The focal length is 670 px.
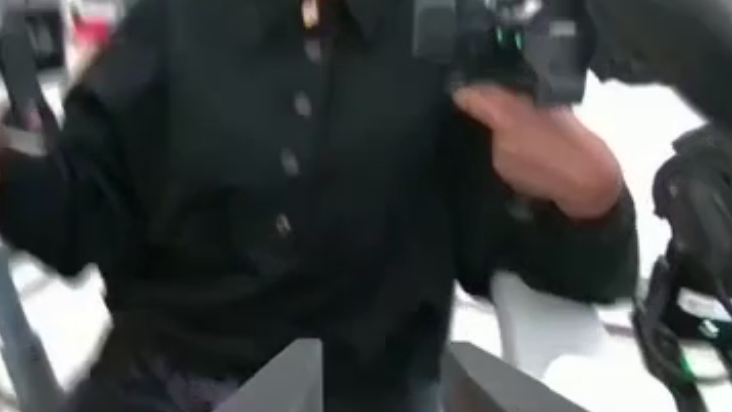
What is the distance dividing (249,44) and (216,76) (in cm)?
4.2

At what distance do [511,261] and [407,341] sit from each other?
0.148 m

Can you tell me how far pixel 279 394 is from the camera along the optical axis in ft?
0.267

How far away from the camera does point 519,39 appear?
18.88 inches

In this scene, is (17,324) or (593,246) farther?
(17,324)

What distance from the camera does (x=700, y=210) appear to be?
1.390 feet

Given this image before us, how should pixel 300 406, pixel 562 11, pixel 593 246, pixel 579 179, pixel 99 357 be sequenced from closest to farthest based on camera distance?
1. pixel 300 406
2. pixel 562 11
3. pixel 579 179
4. pixel 593 246
5. pixel 99 357

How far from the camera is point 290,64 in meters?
0.592

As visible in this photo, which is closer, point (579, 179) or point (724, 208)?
point (724, 208)

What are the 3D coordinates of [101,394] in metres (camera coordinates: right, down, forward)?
(-0.266, 0.189, 0.639)

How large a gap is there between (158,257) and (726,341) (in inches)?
19.93

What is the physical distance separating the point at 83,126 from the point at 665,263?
487 millimetres

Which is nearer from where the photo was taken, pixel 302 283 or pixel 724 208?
pixel 724 208

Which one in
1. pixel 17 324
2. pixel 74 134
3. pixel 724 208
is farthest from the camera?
pixel 17 324

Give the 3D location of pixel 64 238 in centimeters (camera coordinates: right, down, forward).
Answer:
(-26.5, 2.9, 56.7)

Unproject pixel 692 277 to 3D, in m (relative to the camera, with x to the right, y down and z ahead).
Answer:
(0.217, 0.049, 0.453)

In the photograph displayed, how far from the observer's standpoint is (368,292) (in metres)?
0.651

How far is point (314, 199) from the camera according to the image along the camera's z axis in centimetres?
60.8

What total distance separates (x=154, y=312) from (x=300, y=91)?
290 mm

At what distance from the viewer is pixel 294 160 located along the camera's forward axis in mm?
600

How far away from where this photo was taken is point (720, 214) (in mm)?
419

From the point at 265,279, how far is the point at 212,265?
59 mm

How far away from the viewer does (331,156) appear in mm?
598
